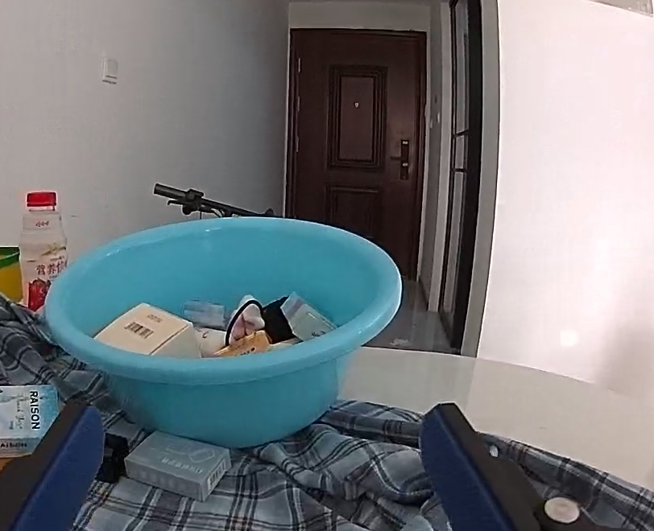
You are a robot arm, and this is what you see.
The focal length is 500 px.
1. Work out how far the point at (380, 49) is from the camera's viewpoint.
13.3 feet
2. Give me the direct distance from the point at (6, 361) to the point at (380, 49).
13.9 feet
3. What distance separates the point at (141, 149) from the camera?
5.6 feet
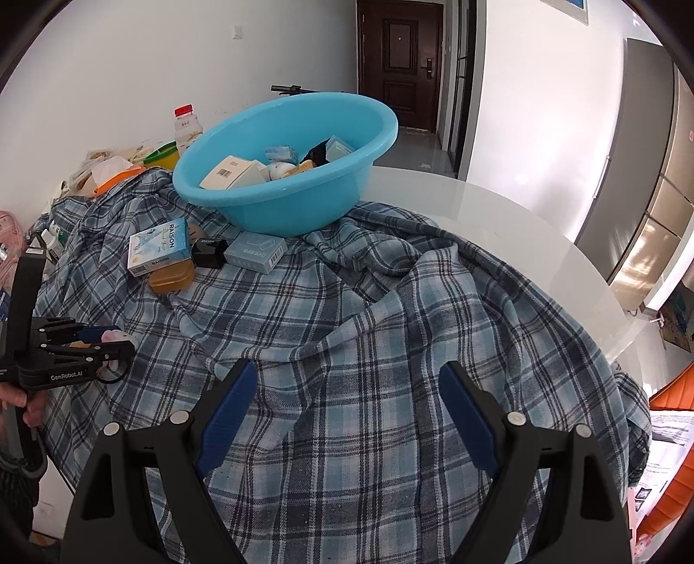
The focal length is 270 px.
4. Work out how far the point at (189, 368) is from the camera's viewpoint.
0.7 feet
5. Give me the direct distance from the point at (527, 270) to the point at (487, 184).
4.6 feet
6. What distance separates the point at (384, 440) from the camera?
0.6 feet
